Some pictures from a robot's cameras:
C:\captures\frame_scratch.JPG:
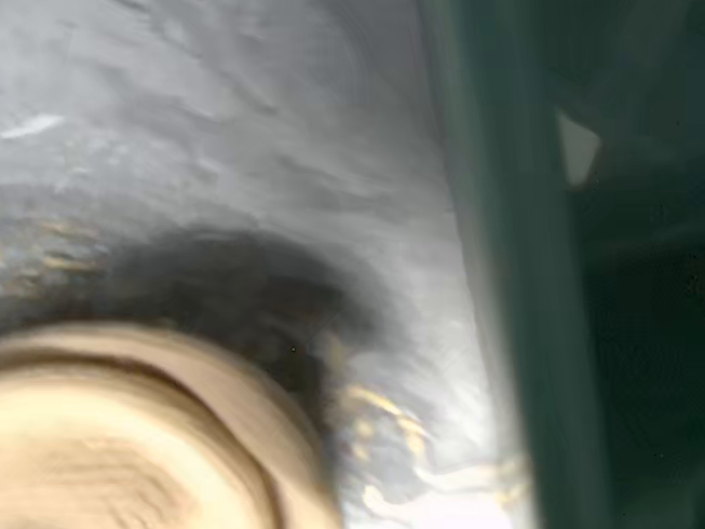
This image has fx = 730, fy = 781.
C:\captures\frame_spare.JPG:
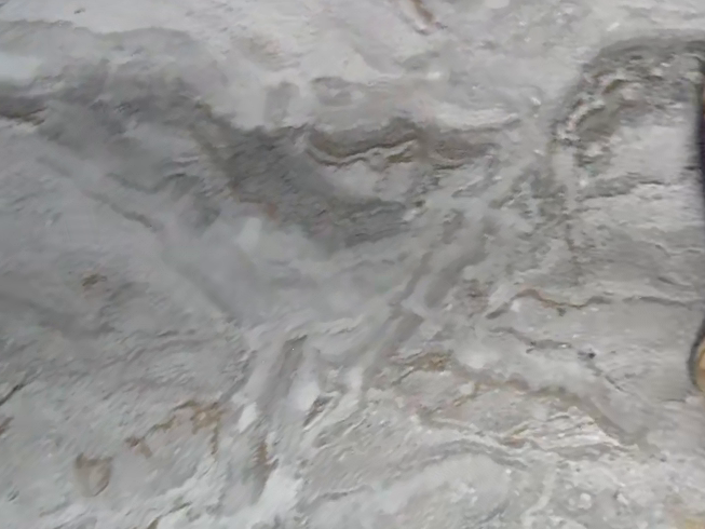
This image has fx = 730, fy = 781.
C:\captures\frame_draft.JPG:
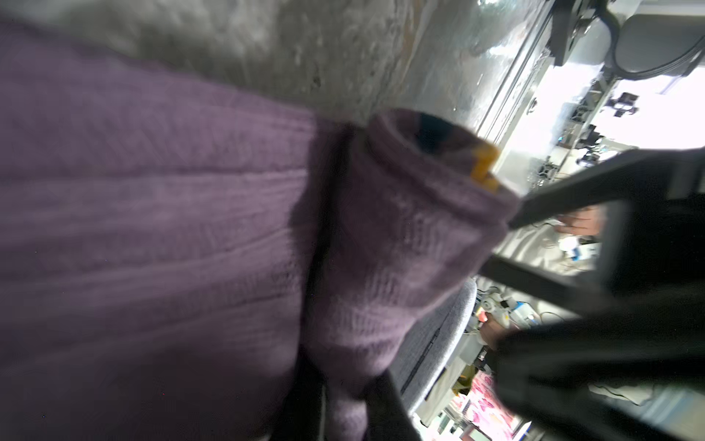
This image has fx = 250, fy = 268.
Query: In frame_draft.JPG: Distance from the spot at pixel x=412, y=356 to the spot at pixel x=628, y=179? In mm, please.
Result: Roughly 179 mm in a straight line.
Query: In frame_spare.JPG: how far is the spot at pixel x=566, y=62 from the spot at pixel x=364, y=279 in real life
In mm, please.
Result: Estimated: 146 mm.
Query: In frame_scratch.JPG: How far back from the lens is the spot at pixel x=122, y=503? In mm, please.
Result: The depth is 126 mm.
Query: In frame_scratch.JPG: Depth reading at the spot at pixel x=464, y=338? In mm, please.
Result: 132 mm or so.
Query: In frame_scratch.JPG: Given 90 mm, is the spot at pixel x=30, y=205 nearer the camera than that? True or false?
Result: False.
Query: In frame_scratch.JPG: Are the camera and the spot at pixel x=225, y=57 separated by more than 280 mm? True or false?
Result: False.
